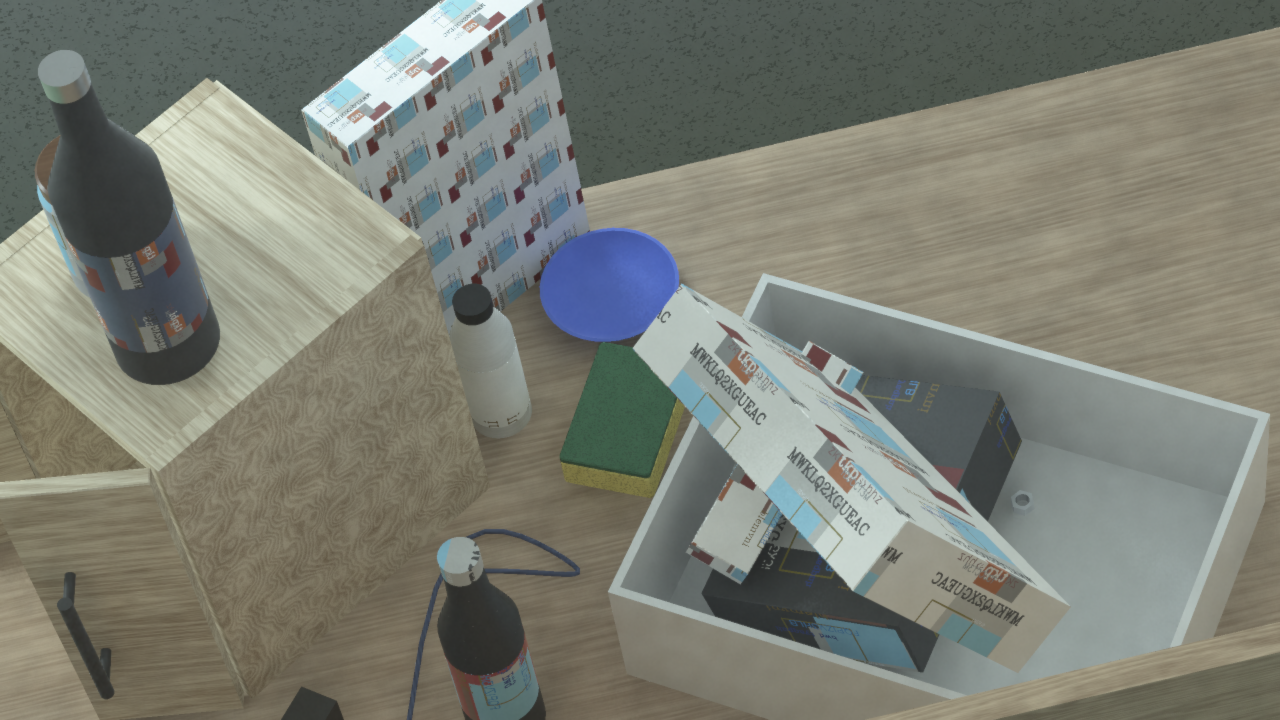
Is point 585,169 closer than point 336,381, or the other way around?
point 336,381

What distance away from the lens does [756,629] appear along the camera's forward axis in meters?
2.612

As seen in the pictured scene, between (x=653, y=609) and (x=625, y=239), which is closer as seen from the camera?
(x=653, y=609)

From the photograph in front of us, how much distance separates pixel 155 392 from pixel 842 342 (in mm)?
561

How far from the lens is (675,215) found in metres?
2.883

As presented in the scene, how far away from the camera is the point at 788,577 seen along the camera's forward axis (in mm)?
2582

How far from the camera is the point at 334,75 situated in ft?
10.167

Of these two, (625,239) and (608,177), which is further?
(608,177)

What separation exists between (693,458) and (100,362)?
17.87 inches

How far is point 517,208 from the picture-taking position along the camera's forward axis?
9.108 ft

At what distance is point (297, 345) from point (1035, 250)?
2.200 ft

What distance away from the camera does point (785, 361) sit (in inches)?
99.79

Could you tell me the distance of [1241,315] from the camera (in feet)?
9.067

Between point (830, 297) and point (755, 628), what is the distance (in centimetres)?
26.0

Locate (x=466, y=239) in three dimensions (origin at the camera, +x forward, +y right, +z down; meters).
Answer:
(2.750, -0.136, -0.094)

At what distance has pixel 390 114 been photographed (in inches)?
101.69

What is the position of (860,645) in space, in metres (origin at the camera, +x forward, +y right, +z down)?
(2.565, 0.161, 0.208)
